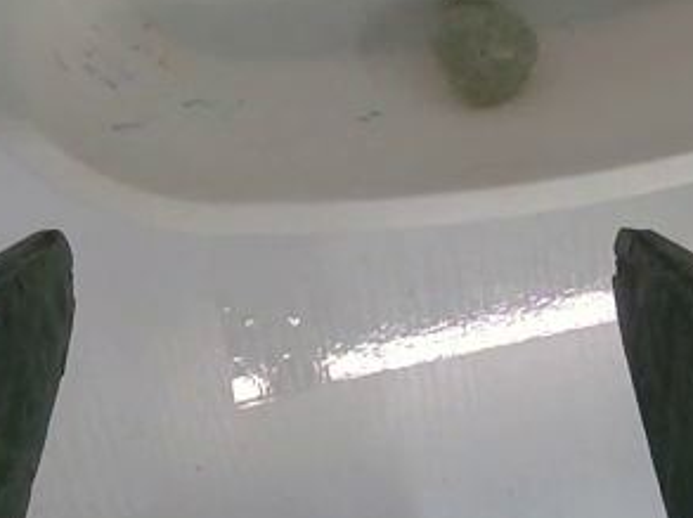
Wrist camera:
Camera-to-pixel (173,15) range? I'd say 0.264 metres.
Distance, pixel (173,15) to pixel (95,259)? Straight line: 0.079 metres.
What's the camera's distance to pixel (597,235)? I'd say 0.305 metres.
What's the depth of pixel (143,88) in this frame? The depth is 0.253 metres.
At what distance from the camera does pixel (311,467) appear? 0.319 metres from the camera.
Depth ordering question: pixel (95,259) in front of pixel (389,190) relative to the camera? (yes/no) No.
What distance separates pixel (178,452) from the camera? 0.311 metres.
